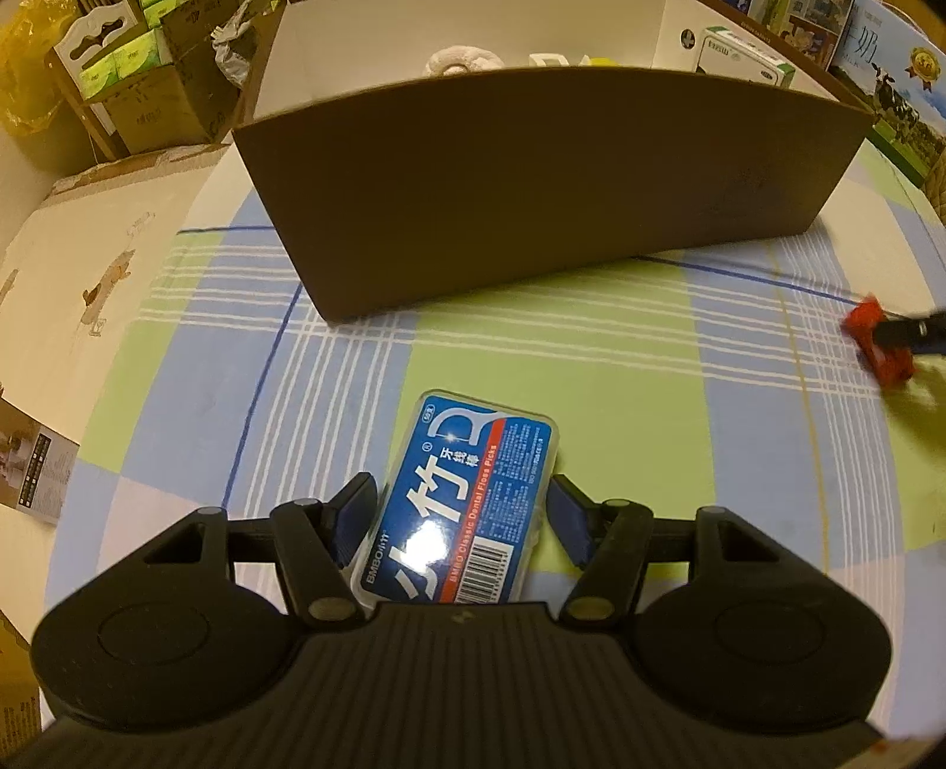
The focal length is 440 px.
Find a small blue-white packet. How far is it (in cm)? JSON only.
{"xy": [454, 535], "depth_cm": 13.2}
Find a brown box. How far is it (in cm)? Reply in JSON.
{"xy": [182, 102], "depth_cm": 72.1}
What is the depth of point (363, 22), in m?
0.26
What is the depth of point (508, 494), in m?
0.14
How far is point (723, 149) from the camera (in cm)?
16.2
